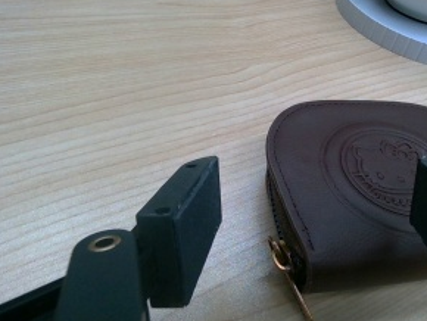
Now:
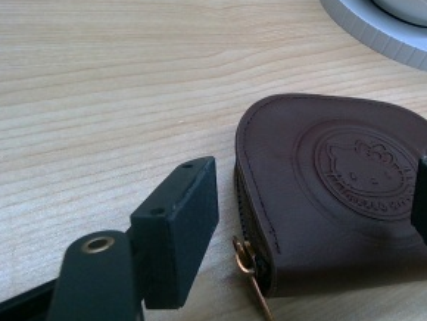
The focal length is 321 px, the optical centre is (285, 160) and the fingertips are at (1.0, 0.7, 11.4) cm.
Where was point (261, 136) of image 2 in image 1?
[290, 142]
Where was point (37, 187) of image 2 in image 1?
[93, 200]
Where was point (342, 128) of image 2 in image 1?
[367, 130]
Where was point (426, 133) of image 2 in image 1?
out of view
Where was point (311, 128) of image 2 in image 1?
[337, 132]
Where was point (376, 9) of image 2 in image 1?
[394, 13]
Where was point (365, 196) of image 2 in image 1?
[393, 193]
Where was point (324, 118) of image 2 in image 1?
[349, 122]
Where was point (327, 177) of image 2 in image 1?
[354, 177]
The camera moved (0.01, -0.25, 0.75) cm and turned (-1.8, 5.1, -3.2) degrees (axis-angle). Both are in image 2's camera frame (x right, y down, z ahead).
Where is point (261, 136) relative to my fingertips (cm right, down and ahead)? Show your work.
In image 1: (290, 142)
Lens distortion: small
Corrected for the turn = (290, 142) rotated by (1.8, -5.1, 3.2) degrees = (263, 131)
Shift in y = 131 - 136 = -5 px, too small to triangulate
Estimated depth ≈ 12.8 cm
Right of the camera = (x - centre x) * depth / focal length = (261 - 285) * 12.8 / 321 = -1.0 cm
Down from the camera = (y - centre y) * depth / focal length = (136 - 160) * 12.8 / 321 = -1.0 cm
Offset = (right, down, depth) - fingertips = (-1.0, -1.0, 12.8) - (1.0, 0.7, 11.4) = (-2.0, -1.7, 1.4) cm
Between the fingers? no
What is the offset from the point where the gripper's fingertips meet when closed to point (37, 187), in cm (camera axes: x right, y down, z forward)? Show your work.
In image 1: (93, 200)
Lens distortion: small
Corrected for the turn = (93, 200) rotated by (1.8, -5.1, 3.2) degrees = (51, 180)
Shift in x = 51 - 37 = 14 px
Pixels from centre = 51 - 285 = -234 px
Depth = (focal length * move right - pixels from centre * move ahead) / shift = (321 * 0.01 - (-234) * 0.75) / 14 = (3.21 - (-175.5)) / 14 = 178.71 / 14 = 12.8 cm
Right of the camera = (x - centre x) * depth / focal length = (37 - 285) * 12.8 / 321 = -9.9 cm
Down from the camera = (y - centre y) * depth / focal length = (187 - 160) * 12.8 / 321 = 1.1 cm
Offset = (right, down, depth) - fingertips = (-9.9, 1.1, 12.8) - (1.0, 0.7, 11.4) = (-10.9, 0.4, 1.4) cm
Between the fingers? no
